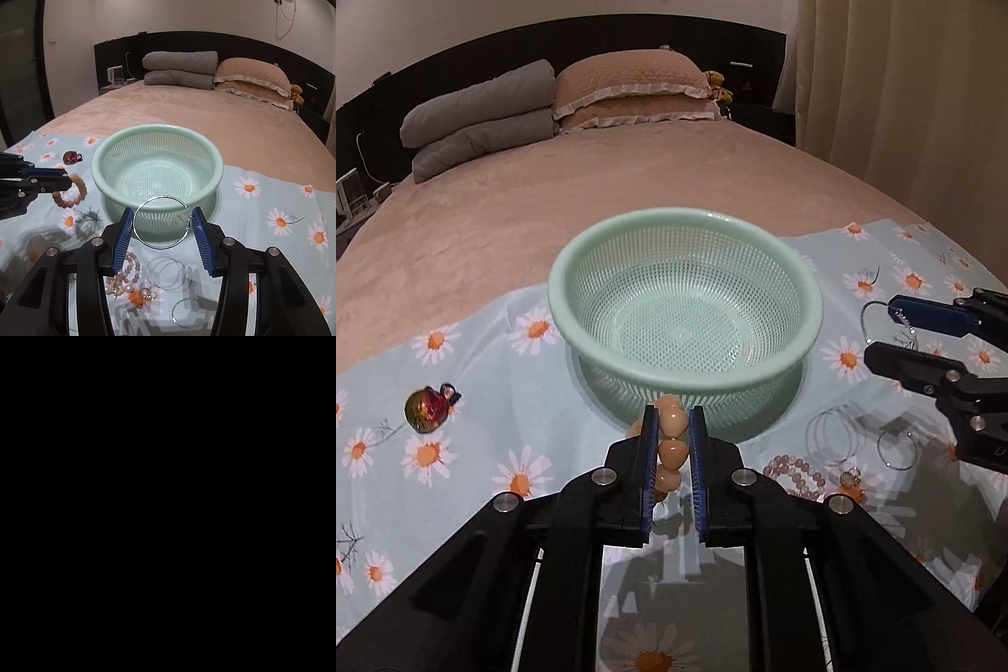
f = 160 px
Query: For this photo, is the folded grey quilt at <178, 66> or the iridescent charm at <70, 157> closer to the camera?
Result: The iridescent charm.
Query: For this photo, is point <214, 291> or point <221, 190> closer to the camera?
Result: Point <214, 291>.
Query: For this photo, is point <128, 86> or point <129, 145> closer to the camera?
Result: Point <129, 145>.
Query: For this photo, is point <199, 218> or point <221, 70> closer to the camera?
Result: Point <199, 218>.
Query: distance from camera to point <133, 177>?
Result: 30.6 centimeters.
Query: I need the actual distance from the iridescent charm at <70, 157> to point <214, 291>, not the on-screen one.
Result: 40.9 centimeters.
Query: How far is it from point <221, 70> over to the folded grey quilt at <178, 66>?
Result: 34.9 centimeters.
